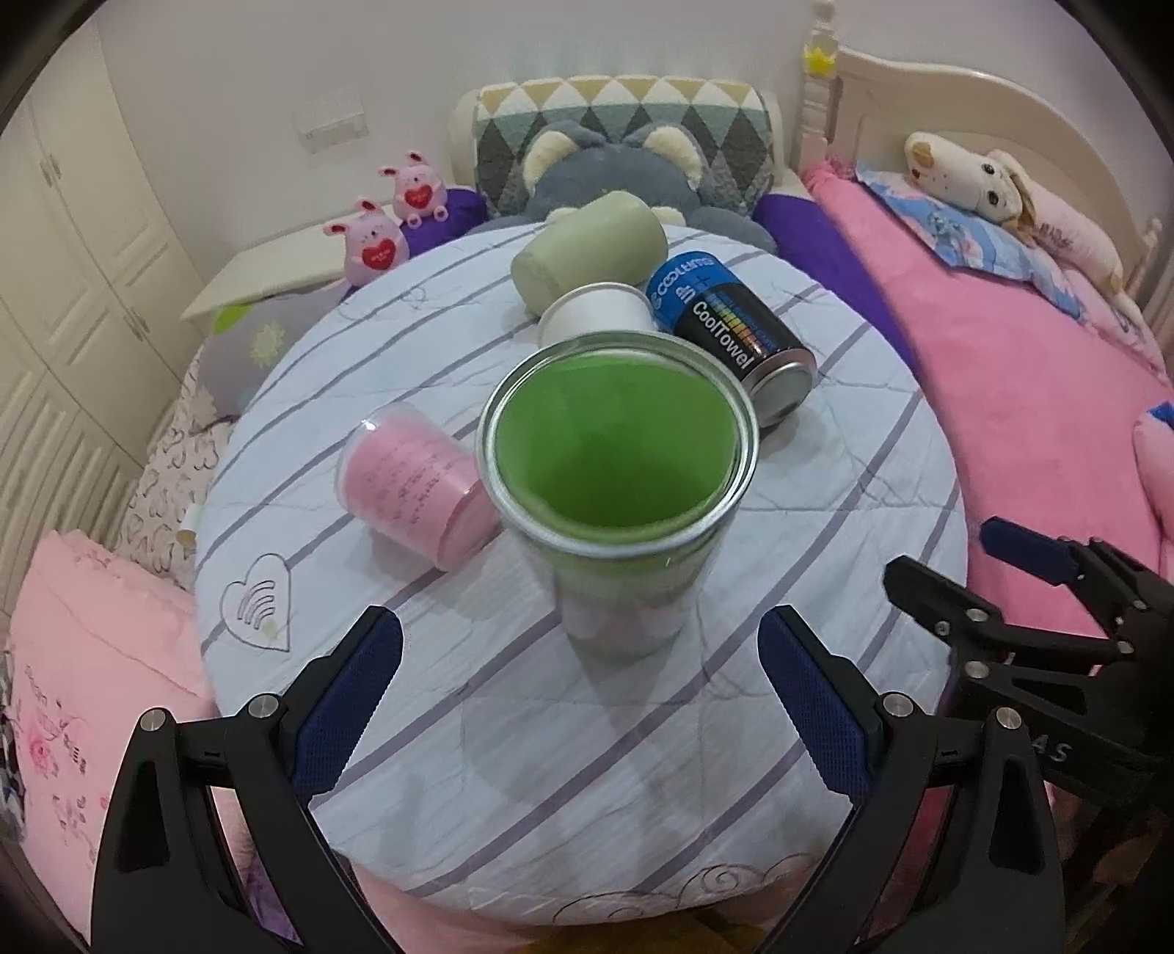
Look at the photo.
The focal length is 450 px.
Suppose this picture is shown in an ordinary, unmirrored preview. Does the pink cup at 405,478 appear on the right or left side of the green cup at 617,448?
Left

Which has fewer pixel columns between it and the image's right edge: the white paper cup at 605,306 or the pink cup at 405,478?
The white paper cup

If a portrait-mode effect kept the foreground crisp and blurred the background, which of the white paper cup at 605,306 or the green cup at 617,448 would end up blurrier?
The white paper cup

